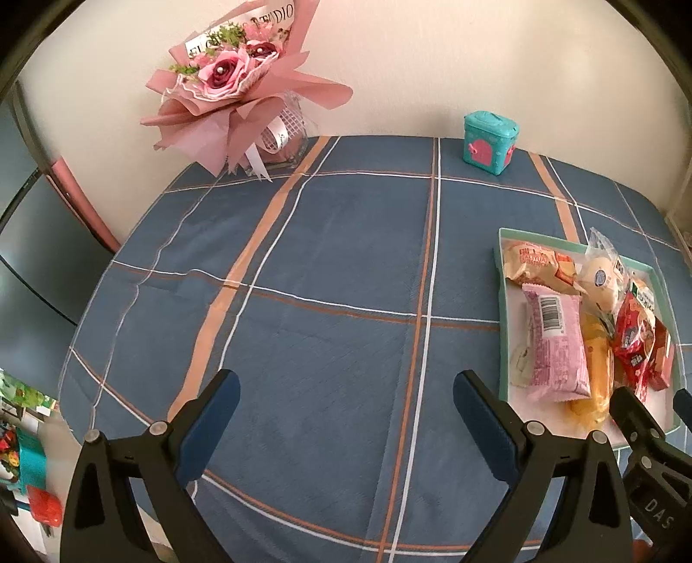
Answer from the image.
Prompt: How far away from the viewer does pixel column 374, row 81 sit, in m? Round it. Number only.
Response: 0.36

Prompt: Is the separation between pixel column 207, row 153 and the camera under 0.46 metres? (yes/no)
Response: yes

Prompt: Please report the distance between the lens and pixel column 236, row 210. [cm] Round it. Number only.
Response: 39

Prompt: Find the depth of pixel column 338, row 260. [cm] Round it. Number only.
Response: 30

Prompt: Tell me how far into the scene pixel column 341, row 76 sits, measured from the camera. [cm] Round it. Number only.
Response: 37

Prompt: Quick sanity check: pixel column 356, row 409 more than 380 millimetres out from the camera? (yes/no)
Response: no

